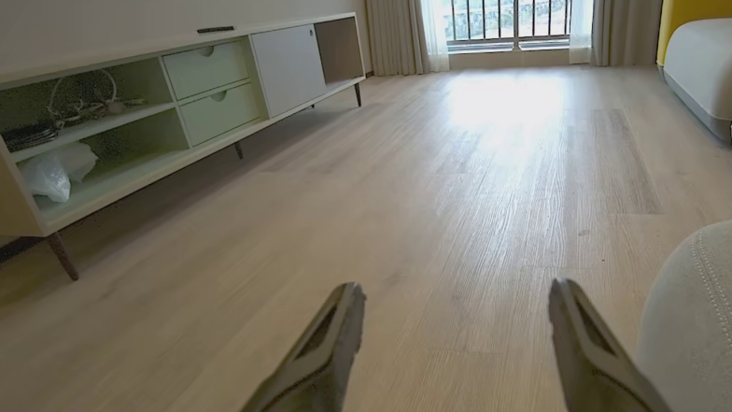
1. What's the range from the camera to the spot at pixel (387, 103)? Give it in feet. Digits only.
8.8
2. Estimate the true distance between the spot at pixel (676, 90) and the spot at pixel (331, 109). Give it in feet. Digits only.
5.8
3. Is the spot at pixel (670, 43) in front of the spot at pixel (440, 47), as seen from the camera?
yes
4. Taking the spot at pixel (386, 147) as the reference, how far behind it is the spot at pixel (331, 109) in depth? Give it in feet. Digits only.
2.5
